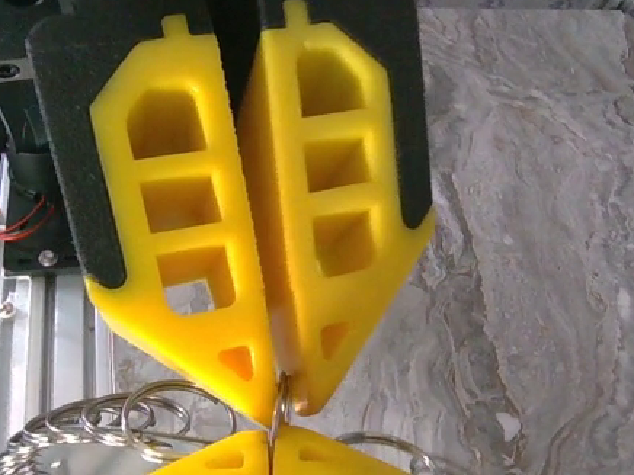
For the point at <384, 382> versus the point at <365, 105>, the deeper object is the point at <384, 382>.
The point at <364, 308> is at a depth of 9.2 centimetres.
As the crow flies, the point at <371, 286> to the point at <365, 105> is 2.9 centimetres.
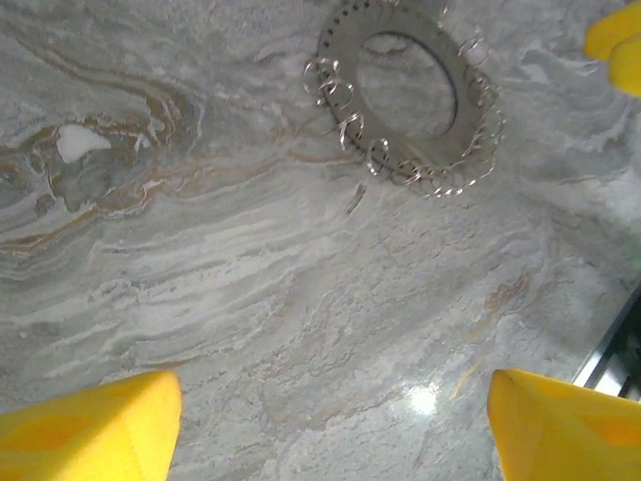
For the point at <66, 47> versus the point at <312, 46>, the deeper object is the point at <312, 46>.
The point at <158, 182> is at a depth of 20.2 centimetres.
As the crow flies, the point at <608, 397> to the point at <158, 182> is 19.5 centimetres.
